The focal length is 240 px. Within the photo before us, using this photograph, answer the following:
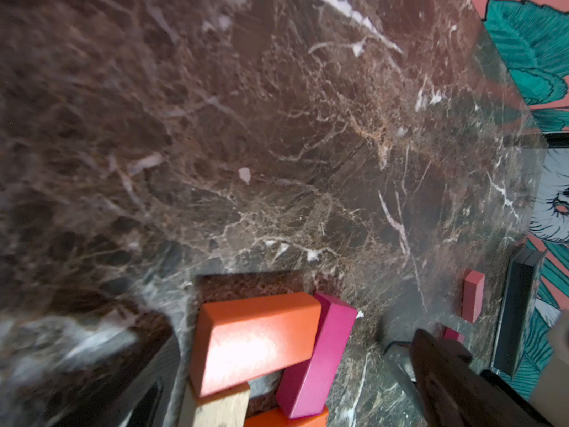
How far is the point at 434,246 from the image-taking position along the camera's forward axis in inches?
9.46

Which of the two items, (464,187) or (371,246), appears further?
(464,187)

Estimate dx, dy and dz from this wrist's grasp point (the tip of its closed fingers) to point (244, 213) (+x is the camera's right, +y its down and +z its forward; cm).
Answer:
(-2.1, -4.8, 1.2)

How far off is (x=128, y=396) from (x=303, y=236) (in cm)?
9.1

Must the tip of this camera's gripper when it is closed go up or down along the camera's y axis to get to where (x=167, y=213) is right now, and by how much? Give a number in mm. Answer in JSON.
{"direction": "up", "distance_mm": 48}

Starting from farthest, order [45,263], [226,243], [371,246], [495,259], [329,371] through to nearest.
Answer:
1. [495,259]
2. [371,246]
3. [329,371]
4. [226,243]
5. [45,263]

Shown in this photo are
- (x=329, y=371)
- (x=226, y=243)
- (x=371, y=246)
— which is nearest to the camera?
(x=226, y=243)

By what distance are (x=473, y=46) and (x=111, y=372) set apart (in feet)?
1.125

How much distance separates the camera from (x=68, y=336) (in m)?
0.080

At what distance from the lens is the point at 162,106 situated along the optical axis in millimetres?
83

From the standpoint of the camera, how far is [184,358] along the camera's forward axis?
10.5 centimetres

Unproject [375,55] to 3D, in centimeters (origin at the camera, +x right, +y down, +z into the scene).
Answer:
(5.6, -9.0, 14.2)

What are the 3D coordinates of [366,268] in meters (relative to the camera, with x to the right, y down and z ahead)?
(0.061, 0.038, 0.175)

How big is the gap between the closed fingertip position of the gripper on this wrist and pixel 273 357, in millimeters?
25

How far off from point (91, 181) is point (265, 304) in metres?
0.081

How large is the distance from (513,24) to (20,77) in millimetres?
437

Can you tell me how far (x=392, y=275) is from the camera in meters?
0.199

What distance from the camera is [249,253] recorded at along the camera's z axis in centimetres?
11.4

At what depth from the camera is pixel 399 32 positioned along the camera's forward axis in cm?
15.2

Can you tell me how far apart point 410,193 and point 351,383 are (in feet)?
0.490

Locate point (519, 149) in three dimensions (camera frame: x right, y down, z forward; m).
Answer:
(0.389, -0.099, 0.381)

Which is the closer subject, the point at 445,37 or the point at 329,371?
the point at 329,371

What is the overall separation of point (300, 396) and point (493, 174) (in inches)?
14.48

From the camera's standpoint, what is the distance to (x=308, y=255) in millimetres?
137

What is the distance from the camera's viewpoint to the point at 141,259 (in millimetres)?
88

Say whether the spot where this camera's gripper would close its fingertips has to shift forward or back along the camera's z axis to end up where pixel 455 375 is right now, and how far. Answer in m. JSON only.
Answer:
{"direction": "back", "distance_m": 0.027}
